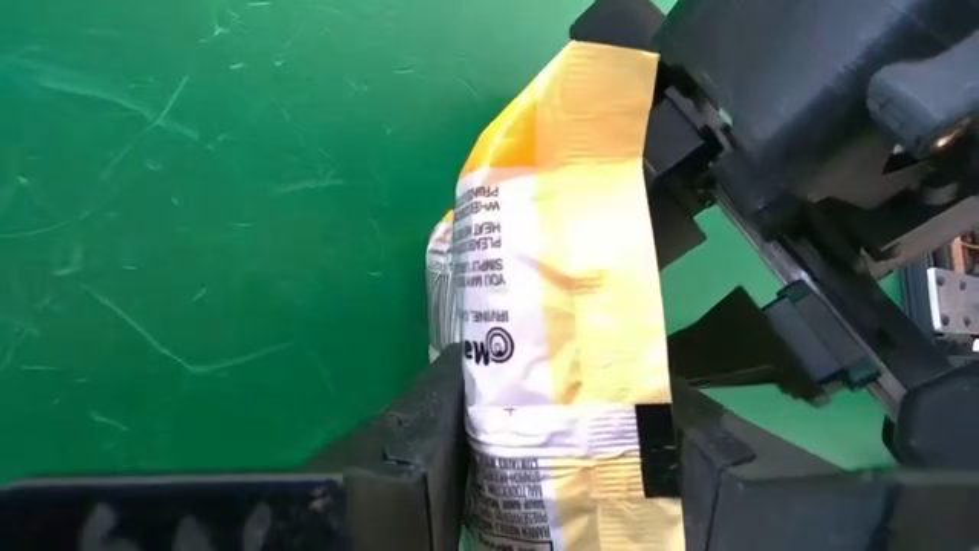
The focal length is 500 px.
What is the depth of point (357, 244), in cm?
15.6
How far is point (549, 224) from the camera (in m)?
0.081
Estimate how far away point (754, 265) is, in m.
0.276
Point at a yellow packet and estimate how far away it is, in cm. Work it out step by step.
Pixel: (556, 274)
Endpoints: (459, 305), (659, 294)
Apparent span = sqrt((659 - 459)^2 + (305 - 294)^2) = 200 px
Physical span ≈ 3.3 cm
Distance from the camera = focal length * physical span / apparent span = 500 * 3.3 / 200 = 8.2 cm
